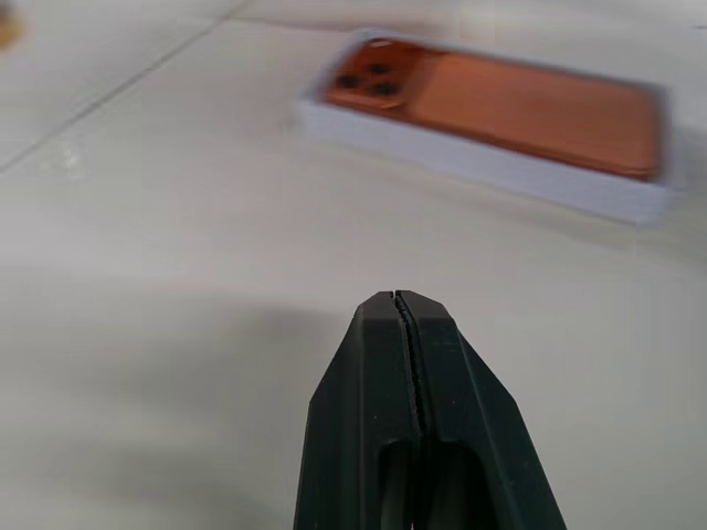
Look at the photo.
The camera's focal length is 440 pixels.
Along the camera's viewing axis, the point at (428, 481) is 61 millimeters out.
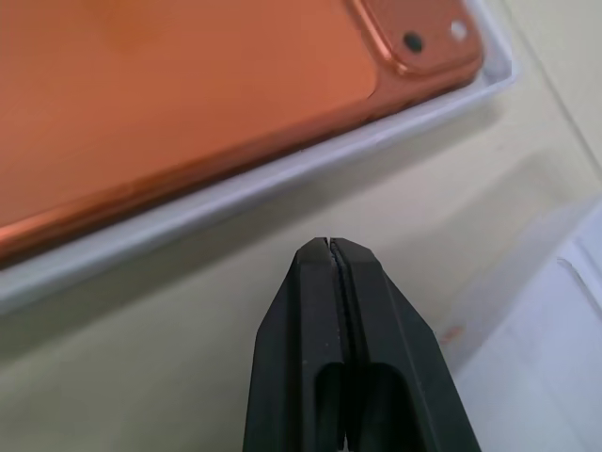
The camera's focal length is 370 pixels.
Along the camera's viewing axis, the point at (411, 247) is 119 millimeters out.
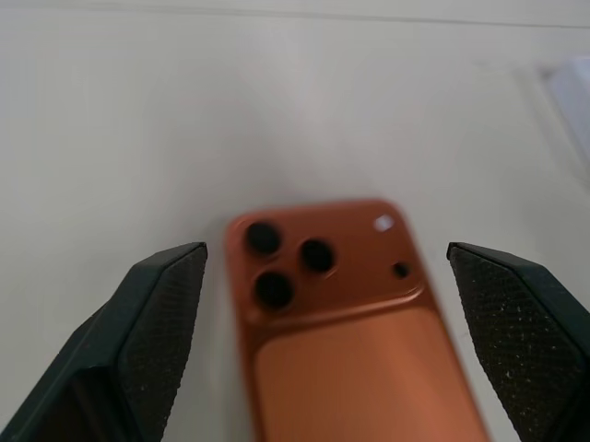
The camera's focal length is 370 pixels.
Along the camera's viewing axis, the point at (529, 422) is 68 millimeters out.
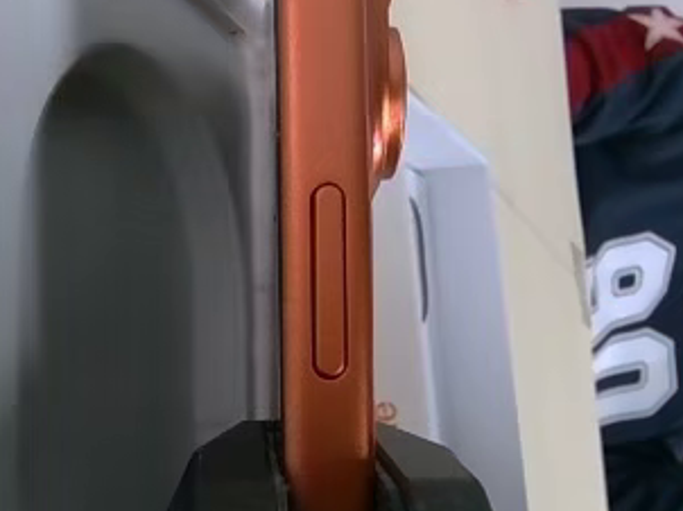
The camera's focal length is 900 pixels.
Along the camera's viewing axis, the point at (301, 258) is 82 millimeters out.
